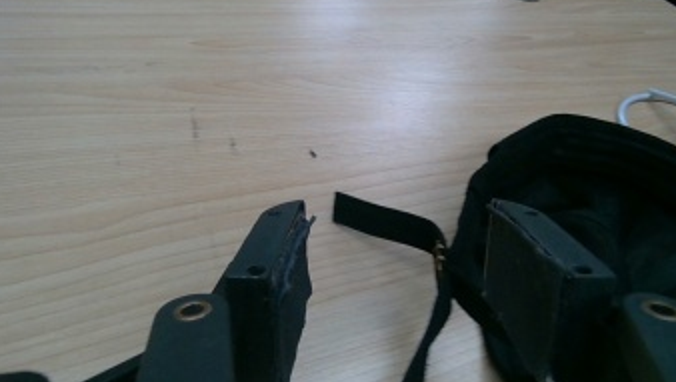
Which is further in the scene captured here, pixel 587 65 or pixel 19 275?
pixel 587 65

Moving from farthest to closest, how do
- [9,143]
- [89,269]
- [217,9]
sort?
[217,9] → [9,143] → [89,269]

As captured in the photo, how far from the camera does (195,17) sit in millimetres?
366

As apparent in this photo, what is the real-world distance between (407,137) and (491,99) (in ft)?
0.32

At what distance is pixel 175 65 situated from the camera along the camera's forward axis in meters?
0.32

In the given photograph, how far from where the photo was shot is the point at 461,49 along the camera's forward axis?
0.40 m

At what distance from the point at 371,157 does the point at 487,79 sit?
15.7cm

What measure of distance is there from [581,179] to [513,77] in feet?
0.48

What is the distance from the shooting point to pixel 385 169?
0.899 feet

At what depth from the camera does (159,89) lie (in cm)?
29.6

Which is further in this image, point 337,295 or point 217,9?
point 217,9

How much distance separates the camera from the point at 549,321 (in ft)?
0.24

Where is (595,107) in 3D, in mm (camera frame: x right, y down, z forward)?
(221, -72, 367)

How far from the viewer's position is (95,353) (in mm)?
174

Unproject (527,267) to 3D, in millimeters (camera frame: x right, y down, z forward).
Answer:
(36, 15, 82)

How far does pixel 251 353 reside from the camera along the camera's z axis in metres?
0.07

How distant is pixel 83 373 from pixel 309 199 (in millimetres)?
132

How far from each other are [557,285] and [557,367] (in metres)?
0.01

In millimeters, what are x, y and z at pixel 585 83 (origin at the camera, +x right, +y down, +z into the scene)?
(227, -99, 394)

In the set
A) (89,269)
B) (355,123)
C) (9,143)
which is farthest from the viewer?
(355,123)

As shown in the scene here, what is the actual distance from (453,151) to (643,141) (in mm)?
112

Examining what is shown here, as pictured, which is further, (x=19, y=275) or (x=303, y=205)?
(x=19, y=275)

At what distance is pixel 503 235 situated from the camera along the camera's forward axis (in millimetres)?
92
